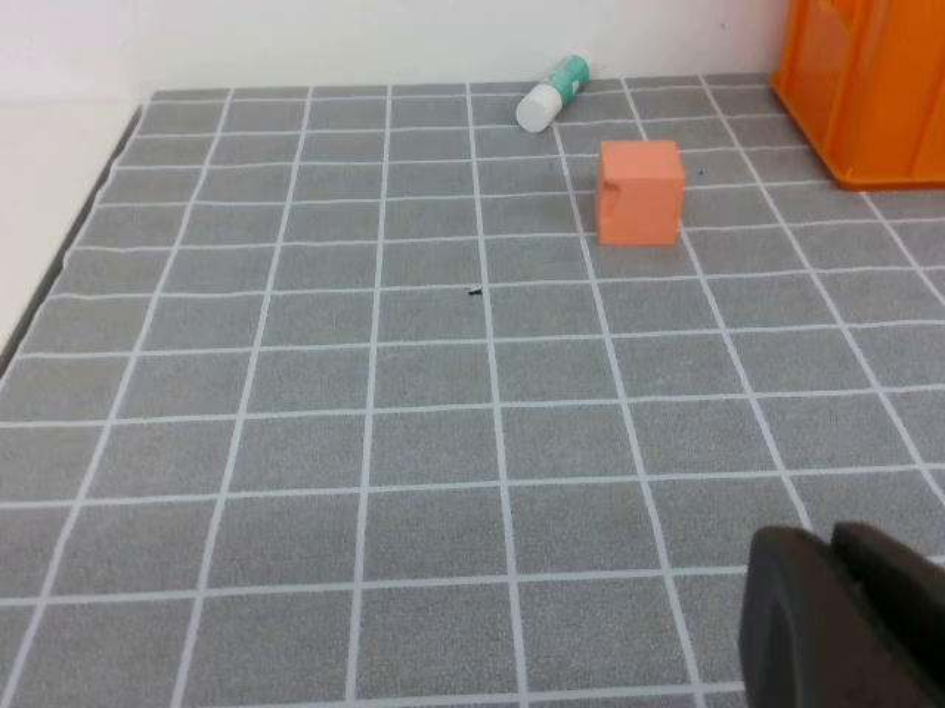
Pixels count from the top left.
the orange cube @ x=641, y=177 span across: 35 mm
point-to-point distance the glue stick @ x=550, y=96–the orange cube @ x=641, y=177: 129 mm
